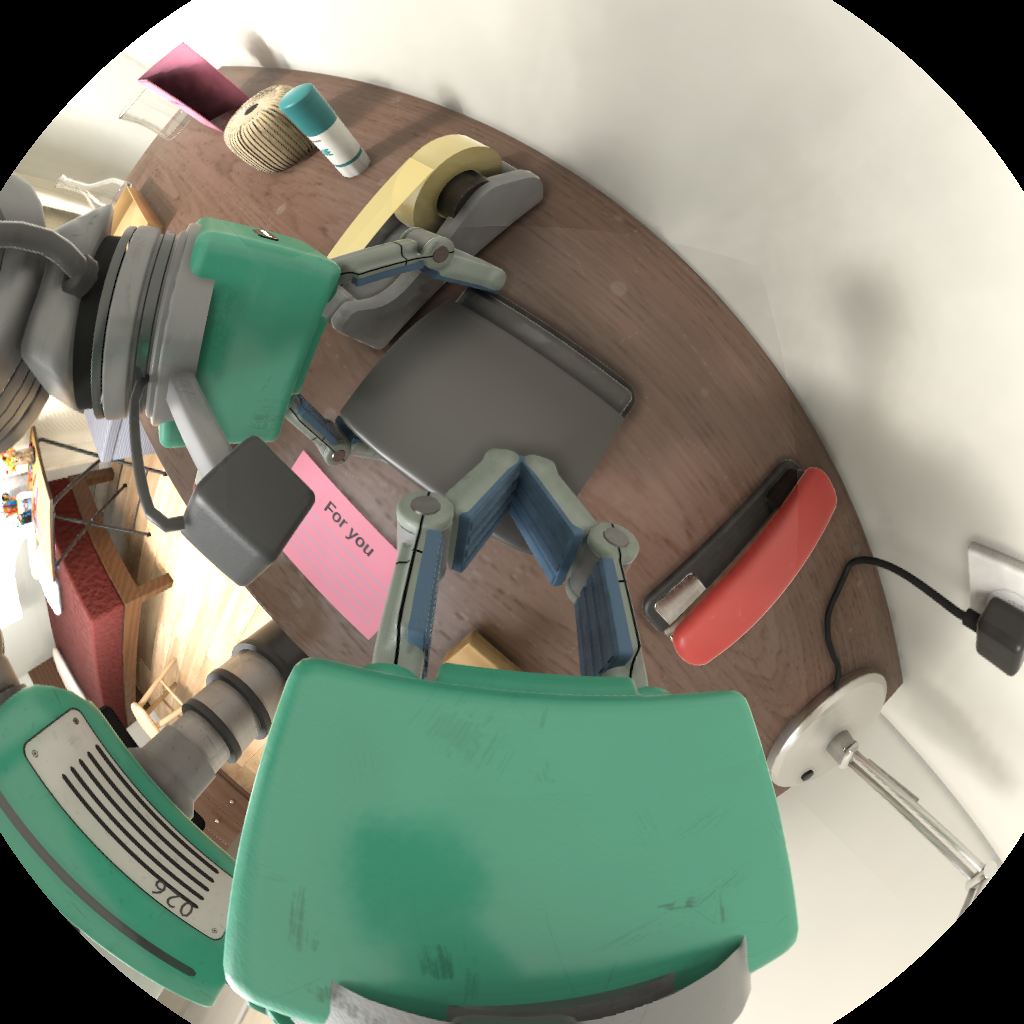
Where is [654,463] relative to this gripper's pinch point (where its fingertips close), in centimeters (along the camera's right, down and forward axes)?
(8.5, -2.3, 8.1)

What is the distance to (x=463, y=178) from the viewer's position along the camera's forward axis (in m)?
0.13

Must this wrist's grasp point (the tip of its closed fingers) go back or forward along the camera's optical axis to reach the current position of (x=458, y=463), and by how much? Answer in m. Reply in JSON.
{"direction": "forward", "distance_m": 0.021}

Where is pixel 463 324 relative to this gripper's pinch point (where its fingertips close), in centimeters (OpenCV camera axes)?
(-2.4, -8.2, 2.9)

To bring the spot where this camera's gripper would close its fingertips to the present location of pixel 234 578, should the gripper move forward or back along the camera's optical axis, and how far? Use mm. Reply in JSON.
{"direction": "back", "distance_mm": 59}

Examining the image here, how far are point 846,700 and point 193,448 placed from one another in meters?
0.48

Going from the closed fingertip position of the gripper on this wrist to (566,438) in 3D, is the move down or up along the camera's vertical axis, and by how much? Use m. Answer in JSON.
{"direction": "up", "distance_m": 0.025}

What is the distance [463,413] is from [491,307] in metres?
0.06

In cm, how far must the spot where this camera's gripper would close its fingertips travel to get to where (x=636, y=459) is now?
11.3

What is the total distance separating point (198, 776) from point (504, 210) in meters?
0.69

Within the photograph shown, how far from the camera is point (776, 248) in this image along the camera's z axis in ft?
0.36

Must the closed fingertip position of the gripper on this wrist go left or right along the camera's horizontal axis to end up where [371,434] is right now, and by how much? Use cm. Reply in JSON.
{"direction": "left", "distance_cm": 6.1}

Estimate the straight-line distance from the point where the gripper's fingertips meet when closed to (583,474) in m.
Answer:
0.04

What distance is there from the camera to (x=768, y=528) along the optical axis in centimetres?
16.7

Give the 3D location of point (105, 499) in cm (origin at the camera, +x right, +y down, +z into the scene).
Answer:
(-257.6, -7.9, 125.7)

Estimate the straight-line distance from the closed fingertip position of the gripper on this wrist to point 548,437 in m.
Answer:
0.04

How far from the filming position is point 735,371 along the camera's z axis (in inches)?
7.48

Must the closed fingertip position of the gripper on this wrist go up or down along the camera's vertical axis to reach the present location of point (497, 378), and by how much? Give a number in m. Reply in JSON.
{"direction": "up", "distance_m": 0.052}

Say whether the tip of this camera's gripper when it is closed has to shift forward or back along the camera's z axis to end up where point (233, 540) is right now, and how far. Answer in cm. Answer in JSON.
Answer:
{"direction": "back", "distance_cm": 6.8}

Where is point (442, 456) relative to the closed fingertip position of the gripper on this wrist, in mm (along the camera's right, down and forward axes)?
(-30, -16, 20)
